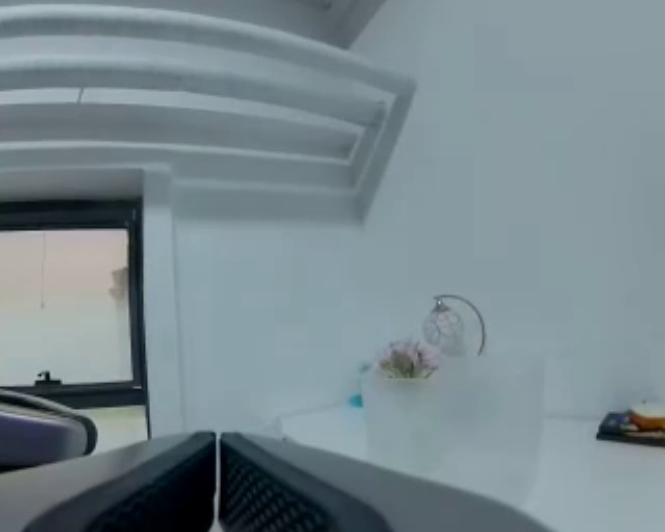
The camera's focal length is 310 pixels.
Is the gap between the camera and pixel column 69, row 352 smaller than 630 millimetres? True or false?
false
which is nearer, pixel column 84, row 476 or pixel column 497, row 306
Of pixel column 84, row 476 and pixel column 497, row 306, the lower depth value goes to pixel column 84, row 476.
How far from pixel column 50, row 252 is pixel column 194, row 281?
The segment joining pixel column 194, row 281 and pixel column 50, row 252 has a length of 703 millimetres.
At what distance from the camera does pixel column 50, row 252 appear?
The camera sees pixel column 50, row 252 at a depth of 988 millimetres.
please estimate depth for pixel column 275, row 225
From the viewpoint of this photo, pixel column 275, row 225 is 1351 millimetres away.
Camera-to-pixel column 131, row 321 range?
Pixel column 131, row 321 appears at a camera distance of 1129 millimetres.
Looking at this photo, what's the depth of pixel column 194, row 281?
Pixel column 194, row 281 lies at roughly 1092 millimetres from the camera.
